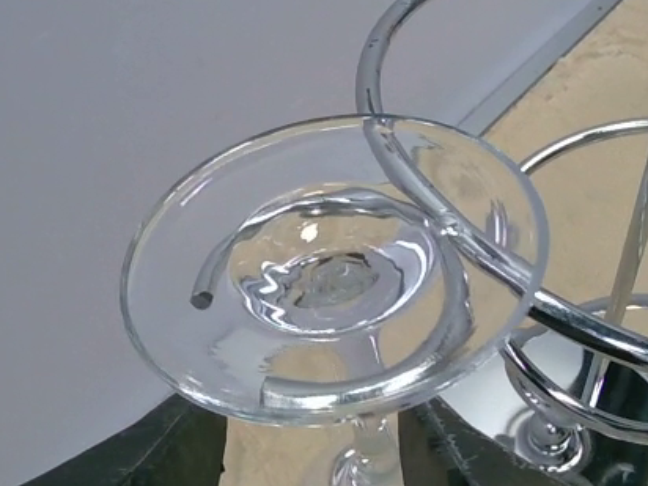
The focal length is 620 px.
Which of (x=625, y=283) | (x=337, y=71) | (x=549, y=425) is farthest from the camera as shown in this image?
(x=337, y=71)

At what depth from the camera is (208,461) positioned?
0.124 metres

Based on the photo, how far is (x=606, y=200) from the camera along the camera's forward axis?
42.3 cm

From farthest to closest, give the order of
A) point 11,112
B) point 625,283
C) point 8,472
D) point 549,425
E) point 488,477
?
point 8,472
point 549,425
point 11,112
point 625,283
point 488,477

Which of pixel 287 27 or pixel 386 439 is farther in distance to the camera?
pixel 287 27

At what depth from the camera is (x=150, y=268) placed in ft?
0.326

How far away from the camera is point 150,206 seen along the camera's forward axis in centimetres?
33.5

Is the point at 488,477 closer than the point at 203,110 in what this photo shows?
Yes

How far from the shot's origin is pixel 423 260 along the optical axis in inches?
3.81

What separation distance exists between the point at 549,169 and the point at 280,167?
1.269 feet

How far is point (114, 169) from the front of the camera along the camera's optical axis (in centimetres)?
31.1

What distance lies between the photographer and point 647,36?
549 millimetres

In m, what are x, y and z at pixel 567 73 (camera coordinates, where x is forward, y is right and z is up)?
(0.533, 0.210, 0.146)

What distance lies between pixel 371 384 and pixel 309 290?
2.0 cm

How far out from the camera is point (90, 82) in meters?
0.286

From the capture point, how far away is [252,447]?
341mm

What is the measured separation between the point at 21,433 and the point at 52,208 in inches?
4.97

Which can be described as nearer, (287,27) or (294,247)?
(294,247)

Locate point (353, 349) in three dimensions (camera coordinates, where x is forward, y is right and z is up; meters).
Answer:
(0.088, 0.004, -0.016)

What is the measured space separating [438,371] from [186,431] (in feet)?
0.161

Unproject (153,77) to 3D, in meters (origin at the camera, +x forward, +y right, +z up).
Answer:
(0.309, -0.083, 0.080)

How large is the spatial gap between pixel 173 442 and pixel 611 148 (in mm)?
444

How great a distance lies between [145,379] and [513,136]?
12.95 inches
